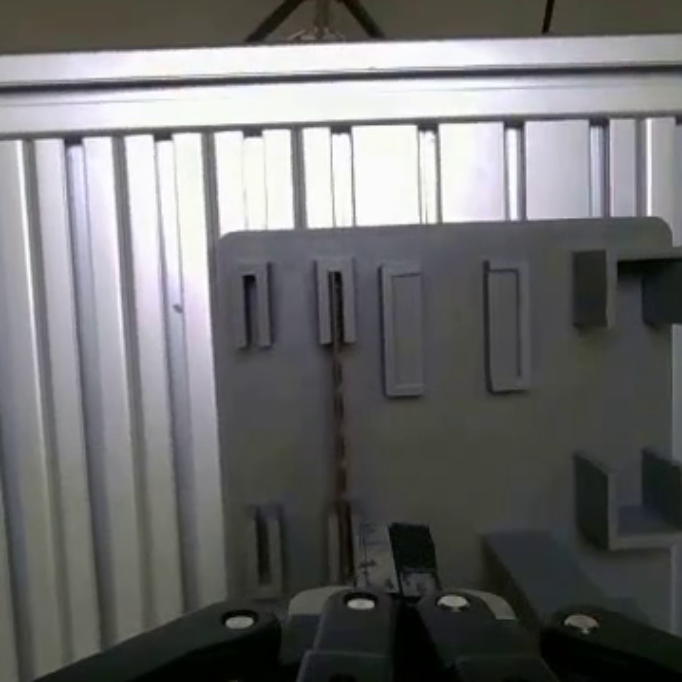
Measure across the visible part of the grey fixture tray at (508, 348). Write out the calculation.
True size: about 20.7 cm
Edges: (221, 421), (671, 421)
Apparent size = 671 - 221 = 450 px
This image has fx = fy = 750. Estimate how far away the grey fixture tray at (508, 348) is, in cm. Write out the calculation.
Distance = focal length * true size / apparent size = 750 * 20.7 / 450 = 34.5 cm
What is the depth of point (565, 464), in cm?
34.5
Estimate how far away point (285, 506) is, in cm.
34.3
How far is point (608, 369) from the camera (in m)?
0.34
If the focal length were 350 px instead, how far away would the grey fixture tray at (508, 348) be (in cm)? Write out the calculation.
Distance = focal length * true size / apparent size = 350 * 20.7 / 450 = 16.1 cm
